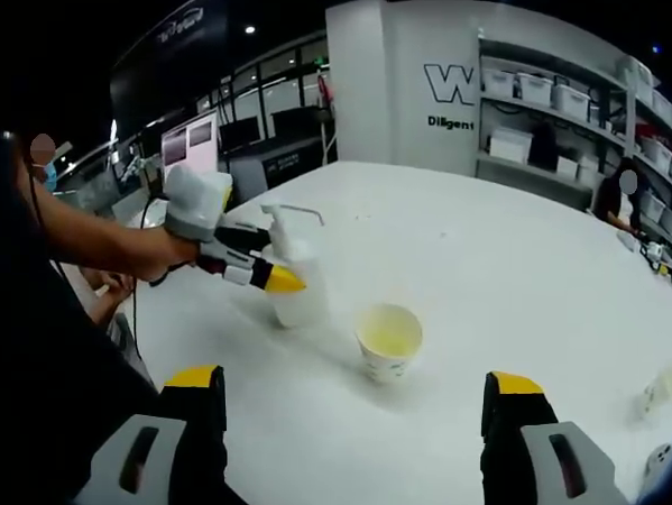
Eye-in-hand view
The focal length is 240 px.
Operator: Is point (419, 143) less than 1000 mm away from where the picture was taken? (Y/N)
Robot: N.
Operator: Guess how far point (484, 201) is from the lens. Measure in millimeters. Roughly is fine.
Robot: 714 mm, roughly.
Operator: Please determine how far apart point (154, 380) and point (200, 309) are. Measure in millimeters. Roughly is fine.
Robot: Somewhere around 173 mm.
